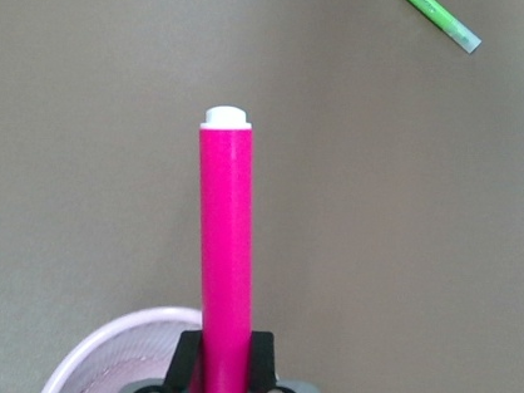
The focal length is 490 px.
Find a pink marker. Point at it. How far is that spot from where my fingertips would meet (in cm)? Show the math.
Where the fingertips would meet: at (225, 361), depth ≈ 16.4 cm
Pink marker: at (225, 133), depth ≈ 12.7 cm
Forward = object depth - fingertip depth = 12.7 - 16.4 = -3.7 cm
Right of the fingertips ≈ 0.2 cm
Down from the fingertips ≈ -7.4 cm
Total distance = √(forward² + right² + down²) = √((-3.7)² + 0.2² + (-7.4)²) = 8.3 cm
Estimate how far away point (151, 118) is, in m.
0.331
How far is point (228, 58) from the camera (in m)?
0.376
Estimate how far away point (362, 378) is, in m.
0.286
